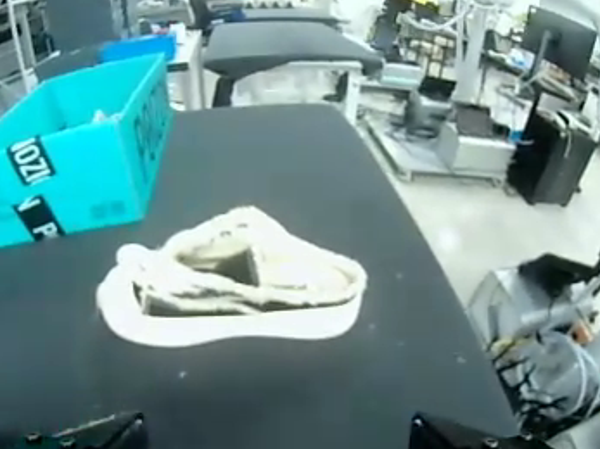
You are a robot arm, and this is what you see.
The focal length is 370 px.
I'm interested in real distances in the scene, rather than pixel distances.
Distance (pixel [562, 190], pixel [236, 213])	241.5 cm
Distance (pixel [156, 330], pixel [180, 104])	132.2 cm
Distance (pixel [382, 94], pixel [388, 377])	328.6 cm
